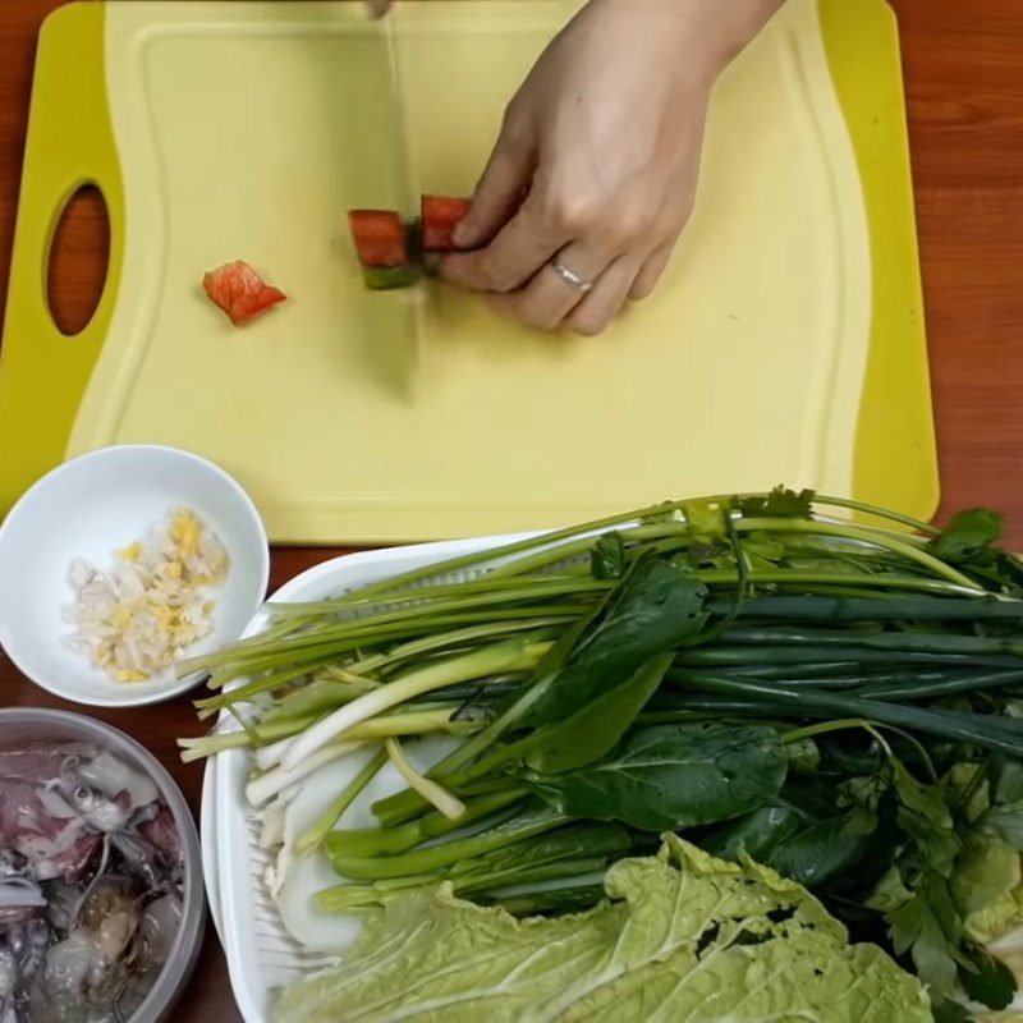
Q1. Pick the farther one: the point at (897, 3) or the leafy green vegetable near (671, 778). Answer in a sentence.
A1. When the point at (897, 3) and the leafy green vegetable near (671, 778) are compared by camera distance, the farther is the point at (897, 3).

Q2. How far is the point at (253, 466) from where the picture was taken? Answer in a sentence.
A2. The distance between the lens and the point at (253, 466) is 822 millimetres.

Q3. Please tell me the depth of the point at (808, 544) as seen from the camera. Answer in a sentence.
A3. The point at (808, 544) has a depth from the camera of 722 millimetres.

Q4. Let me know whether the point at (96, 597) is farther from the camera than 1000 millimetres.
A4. no

